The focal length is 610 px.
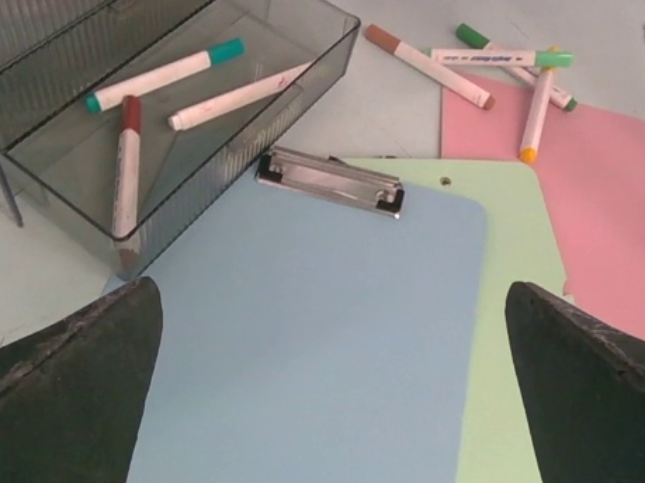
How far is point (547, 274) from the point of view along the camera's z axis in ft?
1.33

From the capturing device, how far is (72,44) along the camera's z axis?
309 millimetres

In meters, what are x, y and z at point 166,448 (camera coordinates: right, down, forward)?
(-0.080, 0.106, 0.312)

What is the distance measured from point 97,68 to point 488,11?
14.87 inches

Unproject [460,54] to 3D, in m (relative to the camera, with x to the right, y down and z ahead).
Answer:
(0.115, -0.156, 0.496)

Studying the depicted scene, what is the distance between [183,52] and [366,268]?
8.37 inches

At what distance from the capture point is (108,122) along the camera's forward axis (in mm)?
400

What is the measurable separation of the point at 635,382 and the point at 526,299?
5.0cm

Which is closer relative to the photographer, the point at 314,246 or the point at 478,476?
the point at 478,476

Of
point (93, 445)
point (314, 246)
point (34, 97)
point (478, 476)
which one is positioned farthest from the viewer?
point (314, 246)

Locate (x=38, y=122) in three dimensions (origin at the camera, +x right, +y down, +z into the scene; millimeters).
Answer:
(-152, -64, 325)

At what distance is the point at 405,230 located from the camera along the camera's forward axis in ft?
1.31

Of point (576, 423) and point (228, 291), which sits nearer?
point (576, 423)

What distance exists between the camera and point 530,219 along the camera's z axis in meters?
0.42

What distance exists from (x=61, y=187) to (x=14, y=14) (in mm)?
129

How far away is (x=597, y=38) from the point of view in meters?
0.57

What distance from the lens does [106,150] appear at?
391 millimetres

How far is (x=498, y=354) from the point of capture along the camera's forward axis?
37.0 cm

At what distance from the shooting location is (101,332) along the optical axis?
0.12m

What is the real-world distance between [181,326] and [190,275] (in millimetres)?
32

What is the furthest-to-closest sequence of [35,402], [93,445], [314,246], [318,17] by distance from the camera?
[318,17]
[314,246]
[93,445]
[35,402]

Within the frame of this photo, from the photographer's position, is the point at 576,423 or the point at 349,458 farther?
the point at 349,458

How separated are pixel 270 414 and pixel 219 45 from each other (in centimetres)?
26.7
